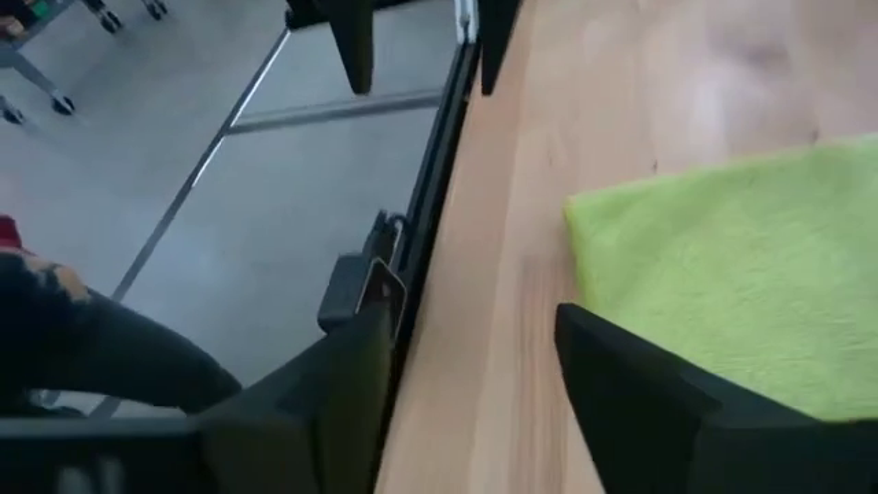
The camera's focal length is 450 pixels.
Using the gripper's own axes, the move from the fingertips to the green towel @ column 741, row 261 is 16.4 cm right, 4.1 cm down and 14.0 cm forward.
